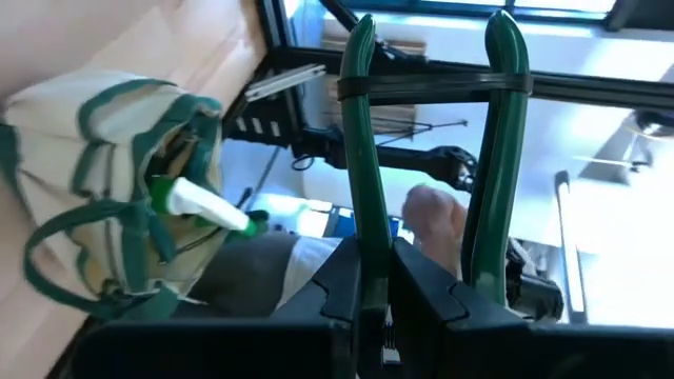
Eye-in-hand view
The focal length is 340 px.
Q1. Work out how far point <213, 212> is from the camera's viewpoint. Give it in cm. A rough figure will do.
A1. 30 centimeters

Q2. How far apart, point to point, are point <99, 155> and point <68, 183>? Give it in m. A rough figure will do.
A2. 0.03 meters

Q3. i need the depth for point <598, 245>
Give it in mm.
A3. 3234 millimeters

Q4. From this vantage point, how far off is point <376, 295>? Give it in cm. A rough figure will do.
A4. 10 centimeters

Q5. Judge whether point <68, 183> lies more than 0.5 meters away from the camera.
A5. no

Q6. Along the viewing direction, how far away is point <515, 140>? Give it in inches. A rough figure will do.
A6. 4 inches

